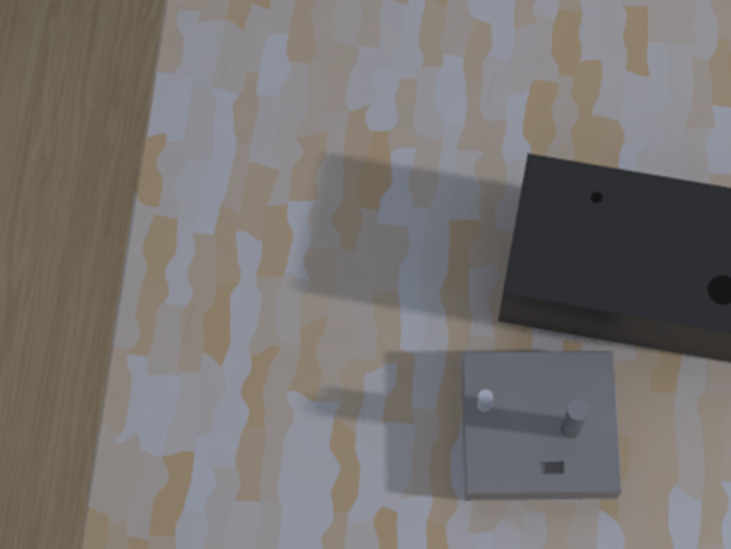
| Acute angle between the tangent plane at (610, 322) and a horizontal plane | 90 degrees |
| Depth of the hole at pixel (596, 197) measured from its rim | 1.2 cm |
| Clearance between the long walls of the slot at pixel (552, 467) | 0.7 cm |
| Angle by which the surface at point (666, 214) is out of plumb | 90 degrees |
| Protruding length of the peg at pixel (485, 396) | 1.7 cm |
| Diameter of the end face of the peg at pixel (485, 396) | 0.7 cm |
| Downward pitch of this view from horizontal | 70 degrees |
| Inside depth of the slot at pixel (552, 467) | 0.5 cm |
